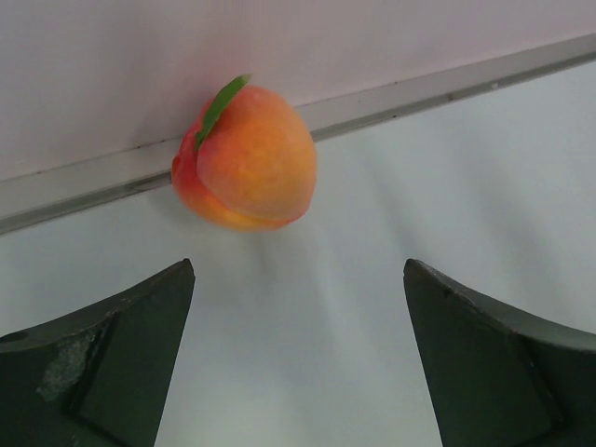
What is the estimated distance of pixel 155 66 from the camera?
0.559 feet

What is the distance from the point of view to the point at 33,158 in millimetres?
190

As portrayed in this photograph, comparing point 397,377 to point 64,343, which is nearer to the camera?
point 64,343

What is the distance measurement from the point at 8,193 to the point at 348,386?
21.5 centimetres

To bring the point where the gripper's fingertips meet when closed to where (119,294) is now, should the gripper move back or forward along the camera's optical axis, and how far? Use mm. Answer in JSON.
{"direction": "back", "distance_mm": 44}

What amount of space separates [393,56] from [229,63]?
130 millimetres

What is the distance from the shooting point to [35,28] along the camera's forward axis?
12.7 centimetres

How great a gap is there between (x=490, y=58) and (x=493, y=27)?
0.137 ft

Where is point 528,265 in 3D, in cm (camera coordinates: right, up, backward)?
(17.3, -3.6, -27.2)

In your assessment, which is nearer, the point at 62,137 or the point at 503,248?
the point at 62,137

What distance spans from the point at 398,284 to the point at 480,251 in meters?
0.076

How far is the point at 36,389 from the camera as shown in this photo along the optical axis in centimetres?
6.1

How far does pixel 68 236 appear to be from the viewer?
191 mm

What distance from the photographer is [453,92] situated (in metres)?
0.308

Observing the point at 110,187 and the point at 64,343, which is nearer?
the point at 64,343

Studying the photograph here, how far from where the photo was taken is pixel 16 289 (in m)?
0.178

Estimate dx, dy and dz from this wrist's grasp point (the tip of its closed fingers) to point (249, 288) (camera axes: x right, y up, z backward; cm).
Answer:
(-2.8, -2.2, -5.9)

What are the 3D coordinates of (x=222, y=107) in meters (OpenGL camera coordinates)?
(-0.037, 0.053, -0.172)

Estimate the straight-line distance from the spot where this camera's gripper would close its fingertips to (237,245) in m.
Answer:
0.073

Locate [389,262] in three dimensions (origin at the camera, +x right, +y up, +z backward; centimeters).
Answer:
(5.8, -2.8, -23.8)

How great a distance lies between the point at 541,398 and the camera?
0.211 feet

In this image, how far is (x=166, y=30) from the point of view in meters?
0.152

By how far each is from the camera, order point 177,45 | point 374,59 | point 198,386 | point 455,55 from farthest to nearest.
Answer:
1. point 455,55
2. point 374,59
3. point 198,386
4. point 177,45

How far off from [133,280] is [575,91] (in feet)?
1.375

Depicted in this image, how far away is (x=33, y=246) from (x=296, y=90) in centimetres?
18.1

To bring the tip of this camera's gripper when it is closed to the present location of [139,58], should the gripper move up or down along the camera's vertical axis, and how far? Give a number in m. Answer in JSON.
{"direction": "up", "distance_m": 0.090}

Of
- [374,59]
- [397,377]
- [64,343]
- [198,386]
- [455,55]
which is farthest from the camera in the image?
[455,55]
